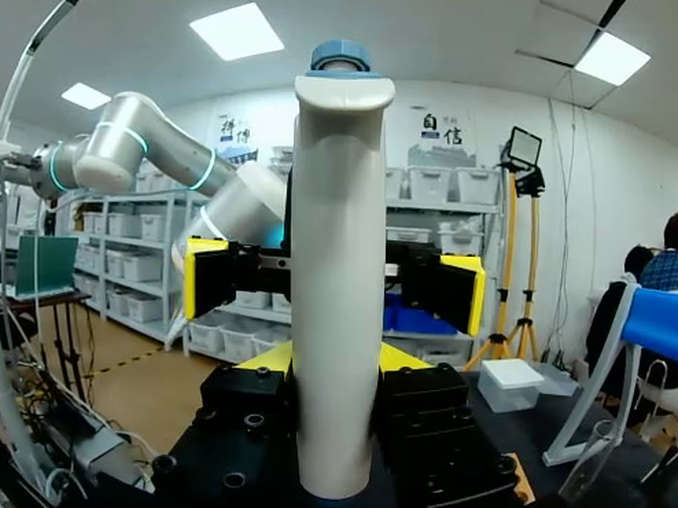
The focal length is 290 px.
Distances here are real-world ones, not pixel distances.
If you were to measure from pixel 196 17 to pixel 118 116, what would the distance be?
6.419 ft

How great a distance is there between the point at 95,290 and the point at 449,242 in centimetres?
390.2

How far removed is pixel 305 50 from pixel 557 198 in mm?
2554

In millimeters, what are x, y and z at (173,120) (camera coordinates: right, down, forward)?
(-2014, -1598, 2830)

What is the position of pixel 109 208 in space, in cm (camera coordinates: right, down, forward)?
(-281.9, -51.9, 269.8)

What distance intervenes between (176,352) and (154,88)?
2803 millimetres

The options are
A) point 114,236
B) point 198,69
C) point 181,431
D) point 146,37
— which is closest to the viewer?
point 181,431

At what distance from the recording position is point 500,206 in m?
1.670

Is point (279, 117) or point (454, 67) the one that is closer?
point (454, 67)

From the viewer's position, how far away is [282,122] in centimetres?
254.1

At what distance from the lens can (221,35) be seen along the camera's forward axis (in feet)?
5.366

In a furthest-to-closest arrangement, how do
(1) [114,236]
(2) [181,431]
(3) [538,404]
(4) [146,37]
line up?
1. (1) [114,236]
2. (4) [146,37]
3. (2) [181,431]
4. (3) [538,404]

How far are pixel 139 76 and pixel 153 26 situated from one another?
912 millimetres

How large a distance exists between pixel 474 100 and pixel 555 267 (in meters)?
1.660

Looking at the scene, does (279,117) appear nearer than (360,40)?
No

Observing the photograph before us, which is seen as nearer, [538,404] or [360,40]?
[538,404]

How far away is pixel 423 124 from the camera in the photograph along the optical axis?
2.273 meters

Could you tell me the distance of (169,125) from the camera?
0.465 meters

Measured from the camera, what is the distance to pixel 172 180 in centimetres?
217.9

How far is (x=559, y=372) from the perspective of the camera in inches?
19.18

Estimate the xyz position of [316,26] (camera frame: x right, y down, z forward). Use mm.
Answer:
(-167, -1682, 1667)

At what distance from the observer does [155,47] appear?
167.3 cm

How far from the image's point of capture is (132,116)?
378 millimetres
